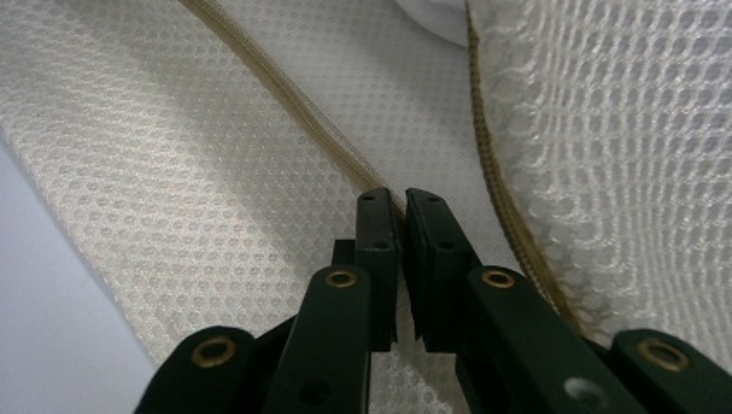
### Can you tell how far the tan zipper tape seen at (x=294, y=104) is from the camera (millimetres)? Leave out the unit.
116

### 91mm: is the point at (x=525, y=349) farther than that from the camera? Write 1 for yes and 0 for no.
0

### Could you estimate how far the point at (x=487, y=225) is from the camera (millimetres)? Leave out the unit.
117

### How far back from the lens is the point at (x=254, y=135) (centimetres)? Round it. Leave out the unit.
11

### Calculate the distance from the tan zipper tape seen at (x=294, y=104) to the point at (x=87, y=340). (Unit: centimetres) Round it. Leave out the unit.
9

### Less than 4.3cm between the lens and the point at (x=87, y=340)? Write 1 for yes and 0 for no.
0

